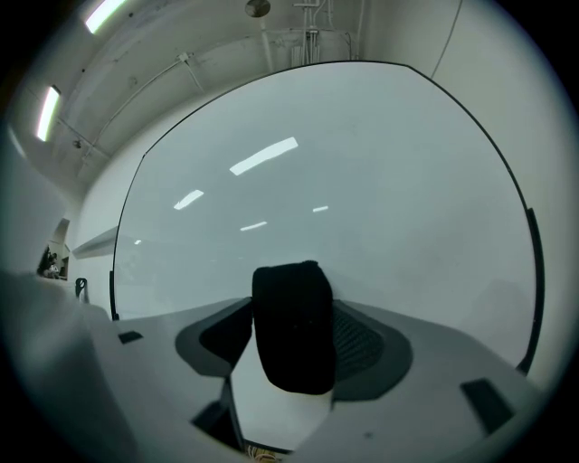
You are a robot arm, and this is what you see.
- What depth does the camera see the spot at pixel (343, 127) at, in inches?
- Estimated at 6.2 inches.
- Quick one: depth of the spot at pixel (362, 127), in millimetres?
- Maybe 152 millimetres.
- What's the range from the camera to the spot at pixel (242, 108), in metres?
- 0.241 metres.
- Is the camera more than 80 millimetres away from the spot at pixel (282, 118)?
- Yep
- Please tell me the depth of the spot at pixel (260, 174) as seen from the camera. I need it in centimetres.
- It's roughly 17.1 centimetres from the lens.
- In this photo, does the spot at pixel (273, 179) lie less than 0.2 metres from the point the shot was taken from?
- Yep
